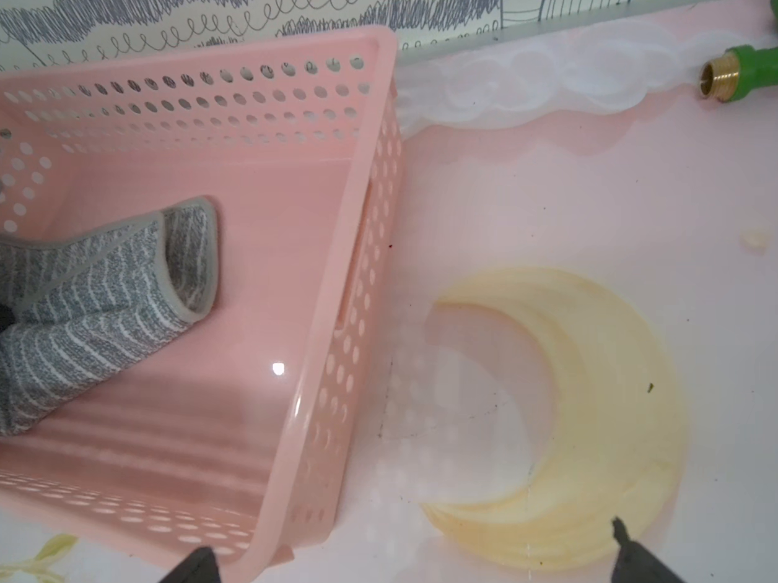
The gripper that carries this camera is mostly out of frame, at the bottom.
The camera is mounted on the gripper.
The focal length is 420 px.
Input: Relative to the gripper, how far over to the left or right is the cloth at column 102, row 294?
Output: About 0.22 m to the left.
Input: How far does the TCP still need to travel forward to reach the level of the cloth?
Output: The cloth is 0.21 m ahead.
